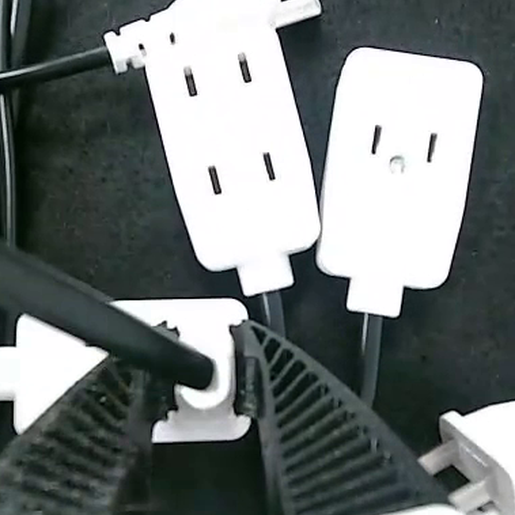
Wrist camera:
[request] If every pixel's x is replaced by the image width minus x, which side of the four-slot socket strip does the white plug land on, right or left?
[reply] right
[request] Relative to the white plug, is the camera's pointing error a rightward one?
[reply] yes
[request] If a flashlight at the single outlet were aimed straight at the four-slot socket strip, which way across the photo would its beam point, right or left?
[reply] left
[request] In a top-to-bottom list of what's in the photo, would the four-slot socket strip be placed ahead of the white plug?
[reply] yes
